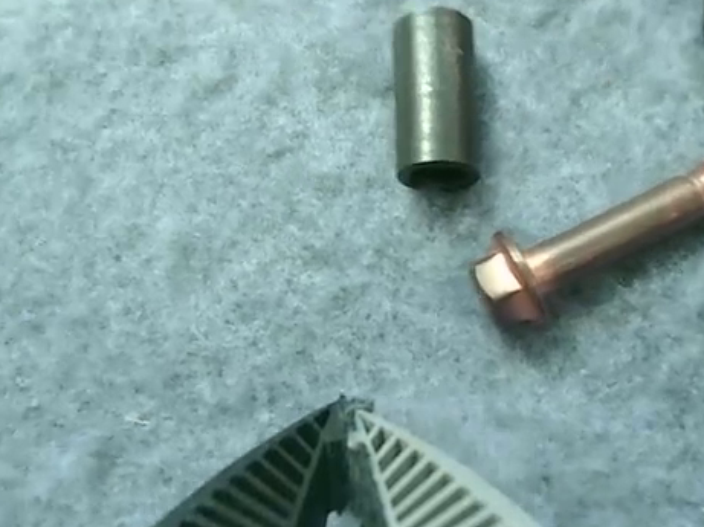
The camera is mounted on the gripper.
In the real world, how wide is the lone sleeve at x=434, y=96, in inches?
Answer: 0.7in
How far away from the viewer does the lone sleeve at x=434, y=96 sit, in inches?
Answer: 5.5in
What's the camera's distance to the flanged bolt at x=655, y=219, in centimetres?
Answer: 13.2cm
